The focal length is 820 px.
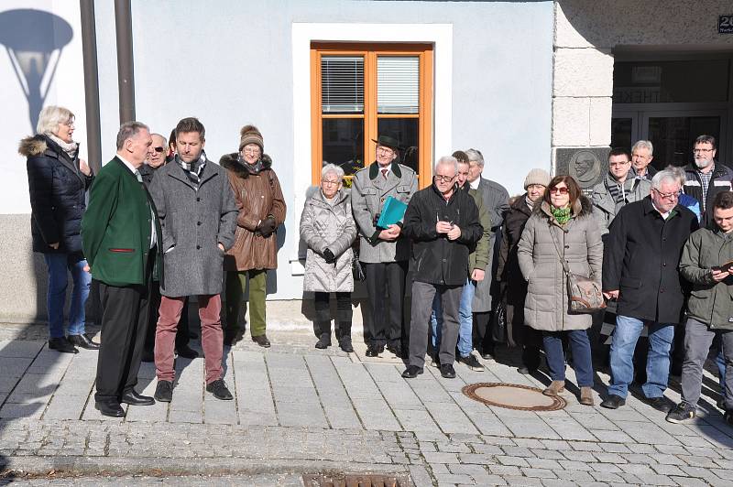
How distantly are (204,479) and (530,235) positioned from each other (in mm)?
3220

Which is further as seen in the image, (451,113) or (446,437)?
(451,113)

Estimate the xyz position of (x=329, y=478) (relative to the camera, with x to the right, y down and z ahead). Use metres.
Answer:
(-0.22, 1.37, 4.77)

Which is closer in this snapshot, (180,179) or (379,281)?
(180,179)

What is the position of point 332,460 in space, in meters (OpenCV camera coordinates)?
(-0.21, 1.31, 4.93)

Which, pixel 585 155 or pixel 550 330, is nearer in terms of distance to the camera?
pixel 550 330

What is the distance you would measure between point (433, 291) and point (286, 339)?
192cm

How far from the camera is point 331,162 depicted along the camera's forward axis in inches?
334

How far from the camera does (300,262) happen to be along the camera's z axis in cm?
823

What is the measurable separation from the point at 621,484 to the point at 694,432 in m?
1.39

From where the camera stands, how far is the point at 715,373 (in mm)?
7512

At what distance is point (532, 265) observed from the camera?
648 centimetres

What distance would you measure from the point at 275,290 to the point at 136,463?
3675 mm

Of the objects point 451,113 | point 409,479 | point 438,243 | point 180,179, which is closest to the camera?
point 409,479

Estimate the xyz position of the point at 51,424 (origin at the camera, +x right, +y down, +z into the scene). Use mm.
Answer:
(-1995, 1147, 5184)

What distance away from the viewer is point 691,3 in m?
8.47

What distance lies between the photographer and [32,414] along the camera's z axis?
5.34 m

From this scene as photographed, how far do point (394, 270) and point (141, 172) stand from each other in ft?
7.84

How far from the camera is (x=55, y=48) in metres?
7.78

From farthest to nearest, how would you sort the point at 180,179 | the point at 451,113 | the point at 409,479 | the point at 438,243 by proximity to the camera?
the point at 451,113 > the point at 438,243 > the point at 180,179 > the point at 409,479

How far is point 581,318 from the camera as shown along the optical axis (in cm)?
636

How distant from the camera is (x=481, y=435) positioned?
560cm

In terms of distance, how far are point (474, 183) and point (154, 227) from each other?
3187mm
